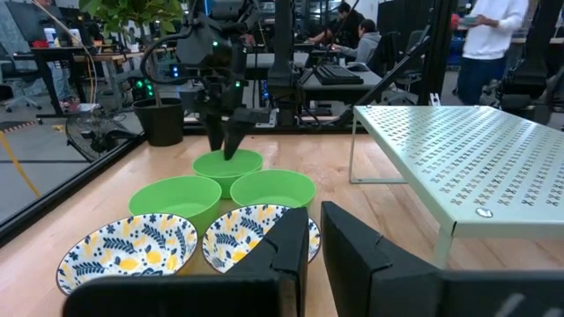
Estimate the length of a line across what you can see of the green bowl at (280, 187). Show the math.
Actual span ≈ 12.2 cm
Opposite edges: (232, 186), (315, 189)
Apparent span = √((315 - 232)² + (189 - 186)²) = 83 px
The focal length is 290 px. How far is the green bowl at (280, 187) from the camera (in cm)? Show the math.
Depth = focal length × actual span / apparent span = 290 × 12.2 / 83 = 42.6 cm
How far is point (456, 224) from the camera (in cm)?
18.2
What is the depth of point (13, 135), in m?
3.43
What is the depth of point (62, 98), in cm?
353.7
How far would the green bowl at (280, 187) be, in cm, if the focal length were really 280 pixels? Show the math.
Depth = focal length × actual span / apparent span = 280 × 12.2 / 83 = 41.2 cm
